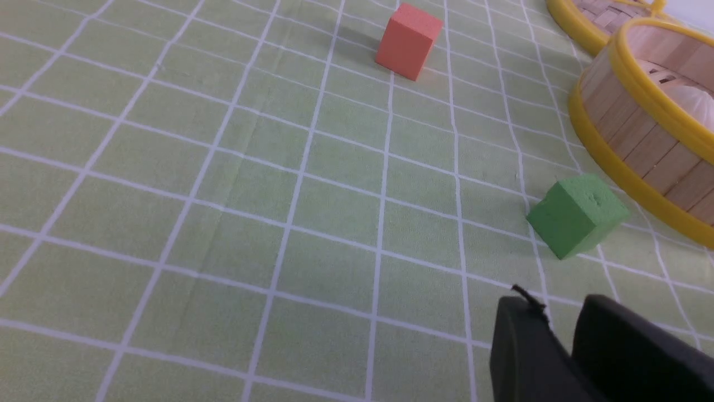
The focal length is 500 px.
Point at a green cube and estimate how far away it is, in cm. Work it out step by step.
Pixel: (578, 213)
Endpoints: (545, 242), (607, 186)
Size in the image = √((607 − 545)² + (242 − 186)²) = 84 px
Physical size ≈ 4.9 cm
Depth = focal length × physical size ÷ size in the image = 500 × 4.9 ÷ 84 = 29.2 cm
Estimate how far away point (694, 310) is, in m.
0.31
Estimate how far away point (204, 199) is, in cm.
24.7
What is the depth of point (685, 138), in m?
0.33
